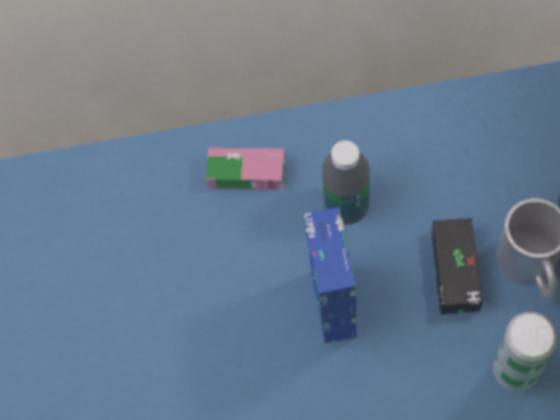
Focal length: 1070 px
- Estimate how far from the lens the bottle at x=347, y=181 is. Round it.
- About 4 ft from the camera.
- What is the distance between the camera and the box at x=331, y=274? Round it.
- That's 4 ft.
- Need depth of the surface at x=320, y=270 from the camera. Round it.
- It's 4 ft away.
